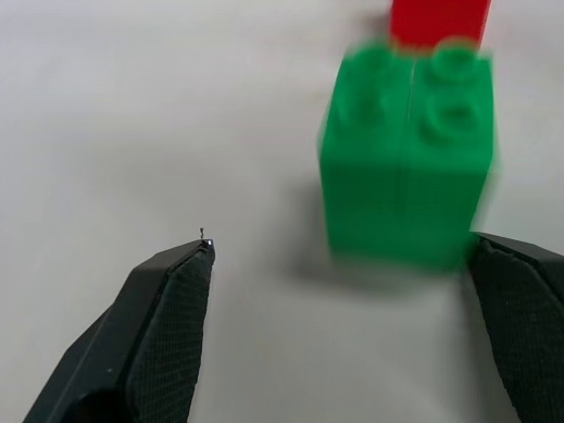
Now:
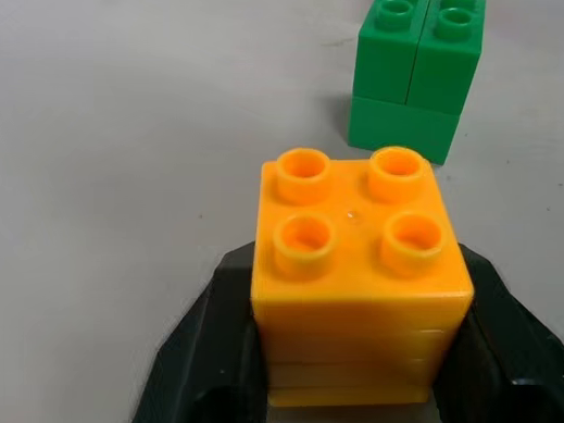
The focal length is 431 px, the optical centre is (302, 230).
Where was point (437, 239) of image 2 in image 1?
moved
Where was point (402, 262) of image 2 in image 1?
moved
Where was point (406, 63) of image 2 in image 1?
moved
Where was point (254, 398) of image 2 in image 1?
on the gripper
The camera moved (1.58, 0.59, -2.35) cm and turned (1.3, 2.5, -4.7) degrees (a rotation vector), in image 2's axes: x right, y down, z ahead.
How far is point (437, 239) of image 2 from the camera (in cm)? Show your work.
In image 1: it moved, so can't triangulate
Estimated depth ≈ 6.5 cm
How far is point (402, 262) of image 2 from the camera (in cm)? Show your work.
In image 1: it moved, so can't triangulate
Estimated depth ≈ 6.3 cm
